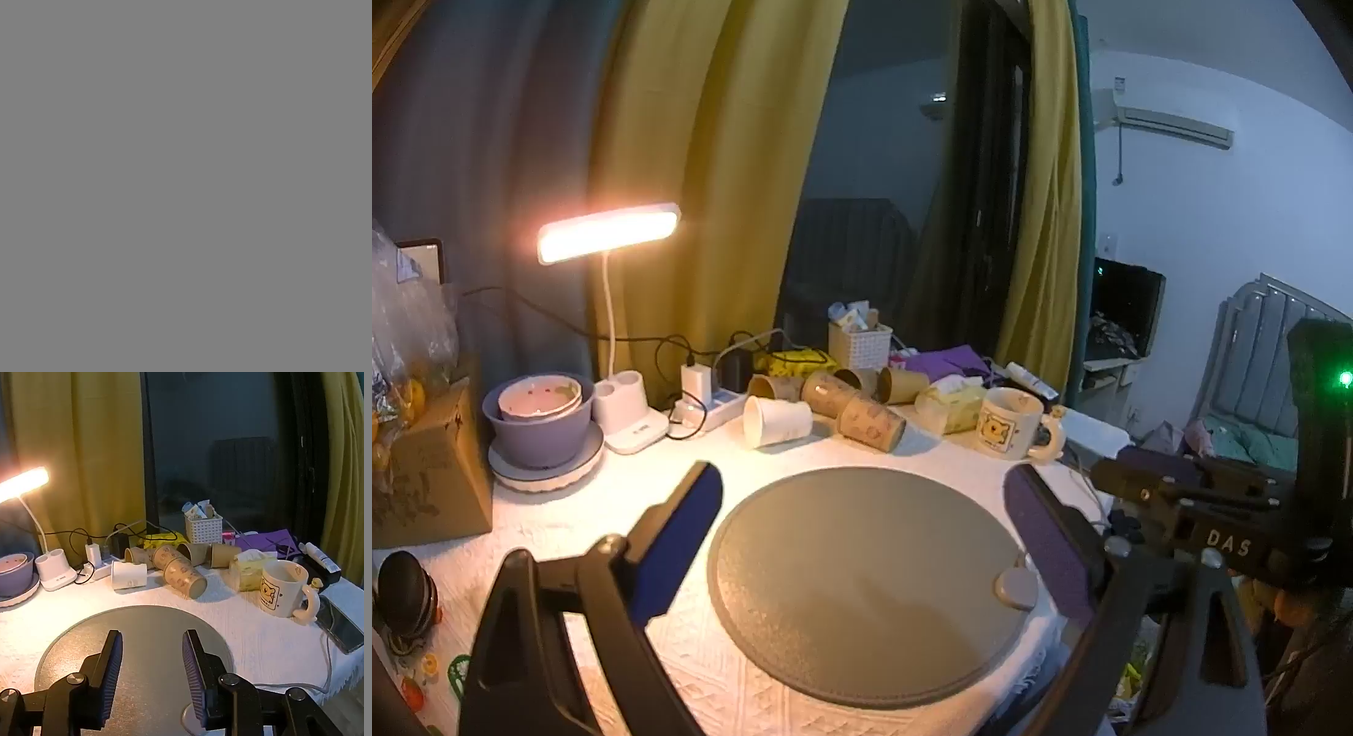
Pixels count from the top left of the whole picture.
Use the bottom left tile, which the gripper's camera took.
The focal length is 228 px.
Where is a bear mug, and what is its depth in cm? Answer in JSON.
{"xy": [284, 590], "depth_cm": 36.6}
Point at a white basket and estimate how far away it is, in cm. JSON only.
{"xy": [203, 529], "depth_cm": 63.8}
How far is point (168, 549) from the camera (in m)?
0.587
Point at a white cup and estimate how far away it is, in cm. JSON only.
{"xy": [128, 575], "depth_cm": 52.4}
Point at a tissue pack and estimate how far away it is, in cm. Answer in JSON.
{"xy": [250, 571], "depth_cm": 47.1}
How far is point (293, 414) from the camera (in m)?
0.766
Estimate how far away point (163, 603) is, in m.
0.484
